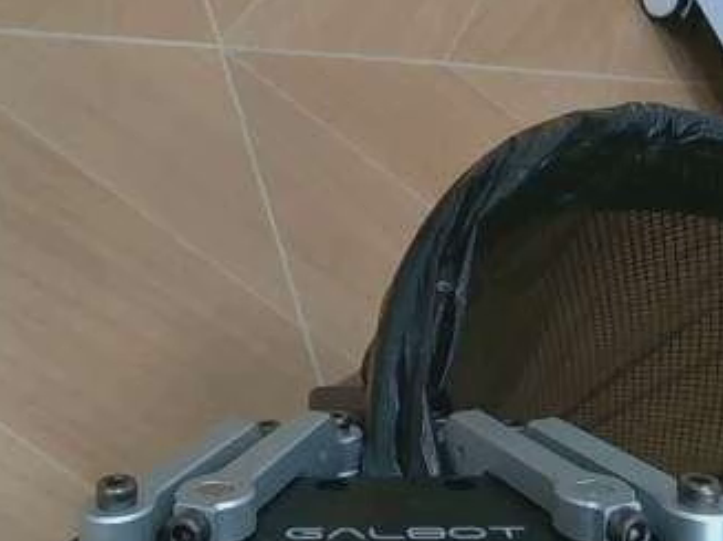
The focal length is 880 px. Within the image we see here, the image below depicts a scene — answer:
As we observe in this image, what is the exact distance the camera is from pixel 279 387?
513mm

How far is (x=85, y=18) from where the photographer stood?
552 mm

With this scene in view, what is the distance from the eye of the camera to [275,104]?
603mm

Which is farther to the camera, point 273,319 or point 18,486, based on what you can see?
point 273,319

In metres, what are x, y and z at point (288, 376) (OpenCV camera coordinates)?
(-0.044, 0.062, 0.519)

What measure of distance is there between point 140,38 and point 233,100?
2.92 inches

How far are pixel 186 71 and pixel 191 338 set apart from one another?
0.625 feet

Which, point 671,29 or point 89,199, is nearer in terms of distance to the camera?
point 89,199

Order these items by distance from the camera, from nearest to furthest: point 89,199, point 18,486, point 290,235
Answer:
point 18,486
point 89,199
point 290,235

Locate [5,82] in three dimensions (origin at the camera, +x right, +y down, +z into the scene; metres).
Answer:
(-0.212, -0.112, 0.504)

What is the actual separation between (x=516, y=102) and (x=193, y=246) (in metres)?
0.35

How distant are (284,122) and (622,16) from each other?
49.6 cm

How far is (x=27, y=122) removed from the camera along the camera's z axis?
500mm

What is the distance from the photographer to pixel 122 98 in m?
0.54

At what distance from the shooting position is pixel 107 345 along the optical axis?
1.555 feet

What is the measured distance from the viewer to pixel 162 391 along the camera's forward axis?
0.48 metres

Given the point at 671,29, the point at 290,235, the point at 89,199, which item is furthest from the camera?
the point at 671,29

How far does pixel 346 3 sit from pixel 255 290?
0.28 metres

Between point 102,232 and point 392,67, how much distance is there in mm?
287

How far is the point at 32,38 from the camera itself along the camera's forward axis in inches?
20.69

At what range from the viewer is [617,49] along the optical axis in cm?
89.4

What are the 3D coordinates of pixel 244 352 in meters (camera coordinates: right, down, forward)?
(-0.069, 0.047, 0.514)
